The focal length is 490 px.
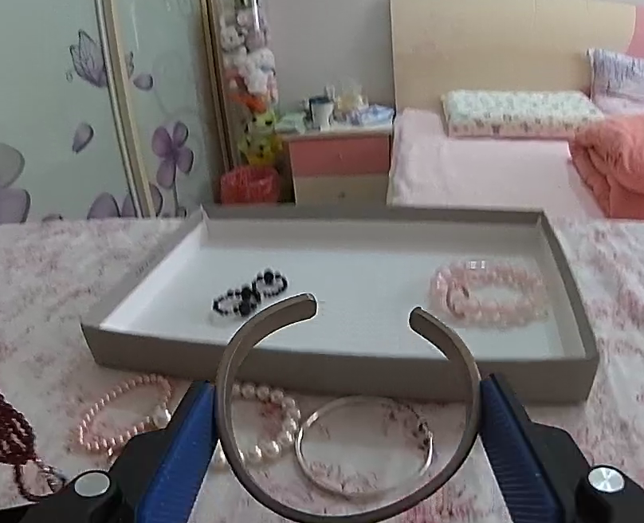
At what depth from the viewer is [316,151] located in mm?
2053

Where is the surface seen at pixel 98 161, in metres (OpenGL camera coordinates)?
(-0.739, 0.326, -1.481)

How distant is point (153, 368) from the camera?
303 mm

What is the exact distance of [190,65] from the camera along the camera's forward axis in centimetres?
204.5

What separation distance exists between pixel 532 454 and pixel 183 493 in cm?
6.9

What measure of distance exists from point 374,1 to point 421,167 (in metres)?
1.032

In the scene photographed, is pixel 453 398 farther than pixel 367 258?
No

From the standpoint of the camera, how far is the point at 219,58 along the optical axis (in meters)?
2.273

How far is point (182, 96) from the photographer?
1.992 metres

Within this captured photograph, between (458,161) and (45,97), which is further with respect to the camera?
(458,161)

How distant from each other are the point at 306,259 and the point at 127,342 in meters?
0.177

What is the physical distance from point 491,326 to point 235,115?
2099 mm

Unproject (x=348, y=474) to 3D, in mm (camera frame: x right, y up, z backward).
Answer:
(12, -105, -226)

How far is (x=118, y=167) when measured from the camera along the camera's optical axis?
62.79 inches

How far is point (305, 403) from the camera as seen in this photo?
0.273 metres

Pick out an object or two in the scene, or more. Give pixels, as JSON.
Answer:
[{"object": "grey tray", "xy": [519, 377]}, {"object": "thin silver bangle", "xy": [351, 488]}, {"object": "pink pearl bracelet", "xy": [104, 415]}, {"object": "pink bead bracelet", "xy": [490, 292]}, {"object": "open silver cuff bangle", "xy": [271, 490]}]

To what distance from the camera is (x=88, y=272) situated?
1.489 ft

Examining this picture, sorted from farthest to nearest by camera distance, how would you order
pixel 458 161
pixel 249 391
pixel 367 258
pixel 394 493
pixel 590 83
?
1. pixel 590 83
2. pixel 458 161
3. pixel 367 258
4. pixel 249 391
5. pixel 394 493
